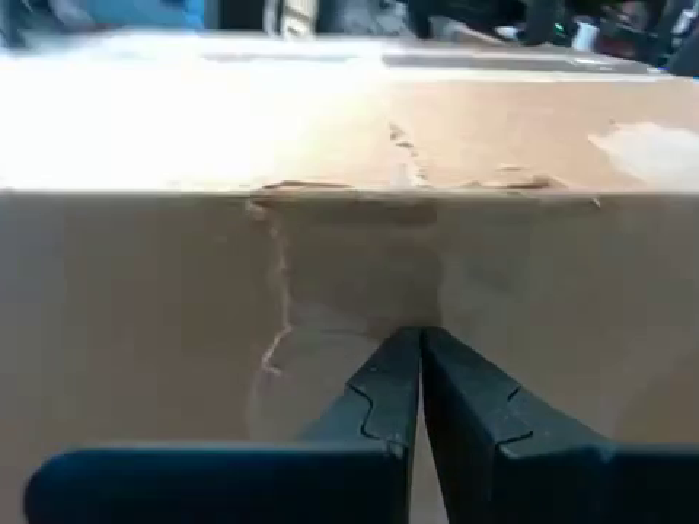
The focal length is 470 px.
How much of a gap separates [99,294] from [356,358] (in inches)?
2.39

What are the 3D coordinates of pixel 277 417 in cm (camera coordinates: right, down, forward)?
(-1.8, 3.9, 11.8)

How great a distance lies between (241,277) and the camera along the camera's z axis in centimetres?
10.8

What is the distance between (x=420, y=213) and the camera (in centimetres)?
10.3

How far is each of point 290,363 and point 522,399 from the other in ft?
0.20

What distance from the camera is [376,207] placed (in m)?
0.10

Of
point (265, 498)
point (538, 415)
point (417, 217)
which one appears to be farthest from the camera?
point (417, 217)

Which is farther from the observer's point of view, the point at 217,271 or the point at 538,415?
the point at 217,271

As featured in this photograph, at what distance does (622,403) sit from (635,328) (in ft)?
0.07

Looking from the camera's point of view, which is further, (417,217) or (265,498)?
(417,217)

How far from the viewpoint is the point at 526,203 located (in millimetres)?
103

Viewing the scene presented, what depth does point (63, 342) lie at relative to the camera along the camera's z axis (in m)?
0.11

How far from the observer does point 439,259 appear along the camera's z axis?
0.349 feet

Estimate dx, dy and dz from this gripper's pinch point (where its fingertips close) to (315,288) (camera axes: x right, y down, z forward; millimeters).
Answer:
(-23, -14, 0)

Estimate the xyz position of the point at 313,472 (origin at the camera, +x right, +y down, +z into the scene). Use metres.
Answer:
(-0.003, 0.015, 0.034)

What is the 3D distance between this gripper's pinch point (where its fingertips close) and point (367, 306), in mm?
15

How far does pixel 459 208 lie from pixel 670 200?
49mm

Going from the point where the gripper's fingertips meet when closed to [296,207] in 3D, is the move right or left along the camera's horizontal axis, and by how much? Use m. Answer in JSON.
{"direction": "left", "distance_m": 0.027}

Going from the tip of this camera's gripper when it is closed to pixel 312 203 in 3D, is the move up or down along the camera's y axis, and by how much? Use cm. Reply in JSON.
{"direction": "up", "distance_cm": 3.3}

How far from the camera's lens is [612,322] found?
0.11m

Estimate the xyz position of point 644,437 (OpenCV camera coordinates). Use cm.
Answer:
(7.9, 4.7, 12.2)

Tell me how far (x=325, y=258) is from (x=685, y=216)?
8.4 centimetres

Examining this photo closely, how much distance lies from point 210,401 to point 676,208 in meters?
0.12

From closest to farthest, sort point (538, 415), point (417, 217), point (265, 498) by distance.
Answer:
point (265, 498)
point (538, 415)
point (417, 217)

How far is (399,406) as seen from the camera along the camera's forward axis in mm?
67

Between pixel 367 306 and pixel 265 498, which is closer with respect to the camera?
pixel 265 498

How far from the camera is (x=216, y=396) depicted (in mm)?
117
